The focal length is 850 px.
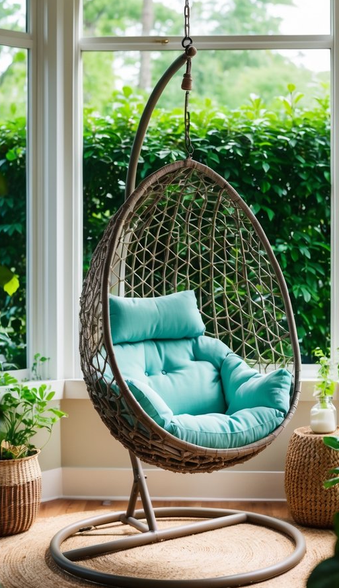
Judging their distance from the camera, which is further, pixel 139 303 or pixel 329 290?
pixel 329 290

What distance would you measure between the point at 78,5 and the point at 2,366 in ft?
5.97

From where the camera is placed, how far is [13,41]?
4068 mm

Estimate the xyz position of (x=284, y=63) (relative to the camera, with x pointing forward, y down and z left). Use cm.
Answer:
(417, -116, -57)

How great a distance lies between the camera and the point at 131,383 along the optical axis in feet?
9.78

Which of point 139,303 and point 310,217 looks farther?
point 310,217

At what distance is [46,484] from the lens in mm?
4139

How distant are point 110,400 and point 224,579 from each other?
0.71m

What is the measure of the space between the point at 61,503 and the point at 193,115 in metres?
1.99

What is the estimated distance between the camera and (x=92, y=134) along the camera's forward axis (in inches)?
168

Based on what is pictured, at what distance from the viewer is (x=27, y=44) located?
4.11 metres

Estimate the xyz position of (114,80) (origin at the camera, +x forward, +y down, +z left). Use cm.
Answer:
(424, -108, 28)

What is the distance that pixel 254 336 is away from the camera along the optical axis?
368 centimetres

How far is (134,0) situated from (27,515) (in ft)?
8.21

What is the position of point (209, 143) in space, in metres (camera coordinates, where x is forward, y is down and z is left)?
(4.23, -0.76, -0.20)

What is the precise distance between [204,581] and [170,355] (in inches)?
39.6

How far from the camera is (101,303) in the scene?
305 centimetres

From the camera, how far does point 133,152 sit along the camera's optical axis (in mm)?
3457

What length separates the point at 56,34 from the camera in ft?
13.5

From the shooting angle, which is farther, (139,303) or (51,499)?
(51,499)

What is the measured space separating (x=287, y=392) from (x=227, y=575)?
708 mm
